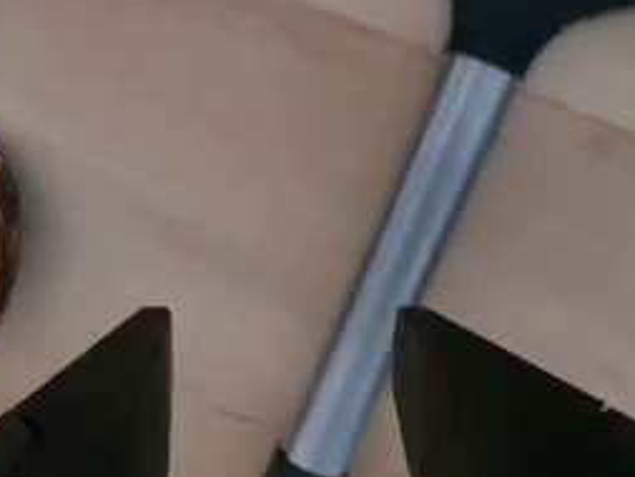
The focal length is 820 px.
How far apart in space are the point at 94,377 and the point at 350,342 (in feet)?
0.403

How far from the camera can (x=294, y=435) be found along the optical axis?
205mm

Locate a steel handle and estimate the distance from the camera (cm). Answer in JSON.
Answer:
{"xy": [387, 279], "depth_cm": 19.7}

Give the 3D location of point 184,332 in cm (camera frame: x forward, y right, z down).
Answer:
(21.8, -3.7, 2.5)

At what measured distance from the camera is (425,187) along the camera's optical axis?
194mm

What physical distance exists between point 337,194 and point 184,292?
49 millimetres

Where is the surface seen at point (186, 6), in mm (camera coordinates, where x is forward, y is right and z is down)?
(201, -33, -59)

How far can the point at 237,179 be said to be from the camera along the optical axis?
0.209 metres

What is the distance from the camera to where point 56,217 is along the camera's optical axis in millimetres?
215

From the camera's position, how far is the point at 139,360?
8.6cm

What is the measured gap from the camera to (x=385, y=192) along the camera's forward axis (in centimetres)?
20.6

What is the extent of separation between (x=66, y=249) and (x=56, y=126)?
34mm

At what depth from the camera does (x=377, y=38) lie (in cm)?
19.9

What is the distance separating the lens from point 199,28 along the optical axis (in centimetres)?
20.2

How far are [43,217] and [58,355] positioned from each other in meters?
0.040

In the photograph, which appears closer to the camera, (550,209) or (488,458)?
(488,458)

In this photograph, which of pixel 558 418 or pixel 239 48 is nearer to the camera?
pixel 558 418
